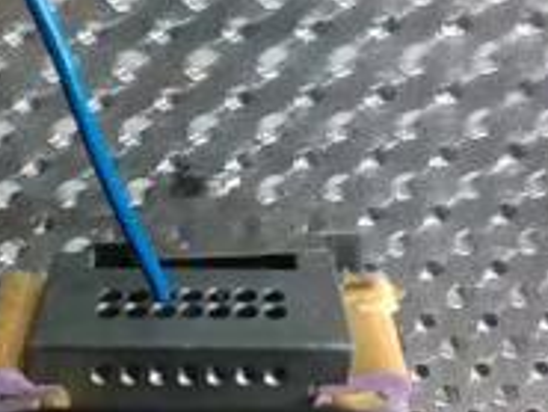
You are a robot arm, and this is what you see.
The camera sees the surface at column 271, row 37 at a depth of 23.4cm.
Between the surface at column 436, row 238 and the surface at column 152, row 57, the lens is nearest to the surface at column 152, row 57.
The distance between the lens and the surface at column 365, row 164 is 25.4cm.
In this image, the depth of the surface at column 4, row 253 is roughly 25.3cm.
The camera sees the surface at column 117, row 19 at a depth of 22.6cm.
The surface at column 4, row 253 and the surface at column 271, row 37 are 9.9cm apart.
